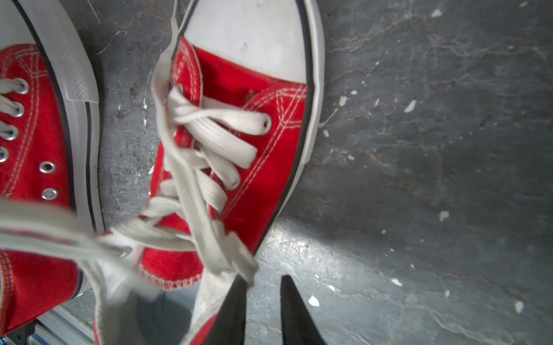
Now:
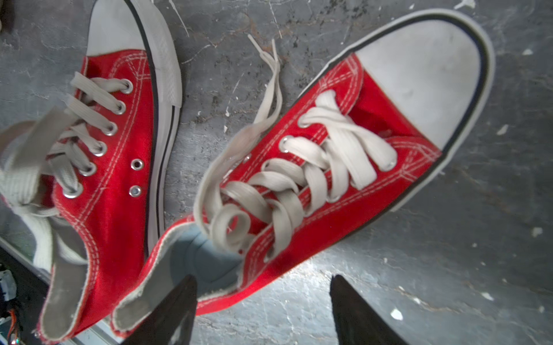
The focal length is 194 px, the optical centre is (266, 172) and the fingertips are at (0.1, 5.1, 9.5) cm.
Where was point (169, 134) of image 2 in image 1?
[88, 131]
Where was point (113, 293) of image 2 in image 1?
[40, 293]
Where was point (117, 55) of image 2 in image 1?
[5, 53]
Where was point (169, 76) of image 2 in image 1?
[73, 70]
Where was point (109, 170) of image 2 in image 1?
[14, 175]
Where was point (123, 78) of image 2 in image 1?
[16, 78]
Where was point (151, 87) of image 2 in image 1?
[51, 84]
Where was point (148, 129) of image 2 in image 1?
[55, 129]
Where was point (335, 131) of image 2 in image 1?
[193, 125]
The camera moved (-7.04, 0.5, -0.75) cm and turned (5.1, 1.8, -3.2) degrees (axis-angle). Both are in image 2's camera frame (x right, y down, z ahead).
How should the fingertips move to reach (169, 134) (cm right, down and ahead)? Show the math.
In image 1: (88, 131)
Lens distortion: small
Without the rotation = (88, 131) rotated by (-5.1, -1.8, 3.2) degrees = (82, 138)
Disparity in x = 82 − 169 = -87 px
Pixels from centre = 82 − 266 = -184 px
Depth = (focal length × move right − pixels from centre × move ahead) / disparity = (194 × (-7.04) − (-184) × (-0.75)) / (-87) = (-1365.76 − 138) / (-87) = -1503.76 / (-87) = 17.3 cm
Right of the camera ≈ -8.7 cm
Down from the camera ≈ -3.2 cm
Offset = (right, down, depth) − fingertips = (-8.7, -3.2, 17.3) − (0.1, 5.1, 9.5) = (-8.8, -8.3, 7.8) cm
Would the fingertips close on that exact spot? no
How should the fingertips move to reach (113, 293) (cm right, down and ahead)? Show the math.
In image 1: (40, 293)
Lens distortion: small
Without the rotation = (40, 293) rotated by (-5.1, -1.8, 3.2) degrees = (3, 309)
Disparity in x = 3 − 113 = -110 px
Pixels from centre = 3 − 266 = -263 px
Depth = (focal length × move right − pixels from centre × move ahead) / disparity = (194 × (-7.04) − (-263) × (-0.75)) / (-110) = (-1365.76 − 197.25) / (-110) = -1563.01 / (-110) = 14.2 cm
Right of the camera ≈ -11.2 cm
Down from the camera ≈ 8.3 cm
Offset = (right, down, depth) − fingertips = (-11.2, 8.3, 14.2) − (0.1, 5.1, 9.5) = (-11.3, 3.2, 4.7) cm
Would the fingertips close on that exact spot? no
